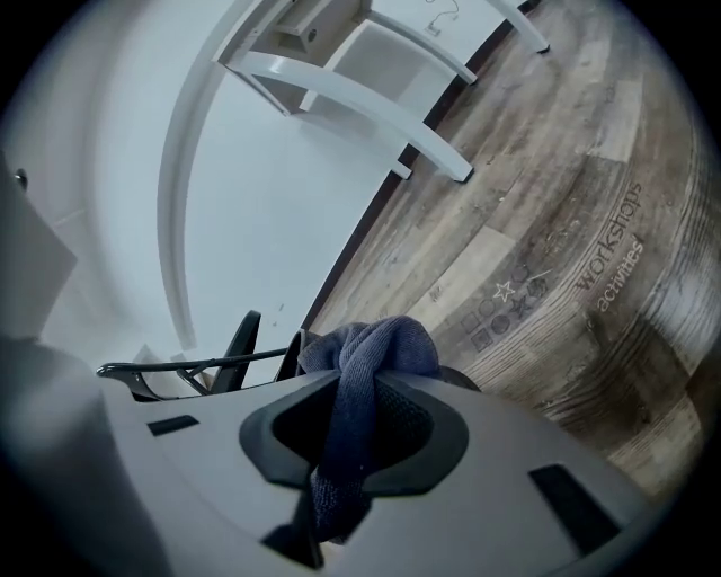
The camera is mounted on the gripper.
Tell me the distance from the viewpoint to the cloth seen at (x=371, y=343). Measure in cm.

The camera is 10.4 cm from the cloth seen at (x=371, y=343).

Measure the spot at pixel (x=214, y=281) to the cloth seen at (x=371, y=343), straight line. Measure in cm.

170.9 cm

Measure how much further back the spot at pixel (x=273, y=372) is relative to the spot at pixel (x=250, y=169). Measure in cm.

That's about 131.2 cm.

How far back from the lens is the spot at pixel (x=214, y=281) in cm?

About 124.5 cm.

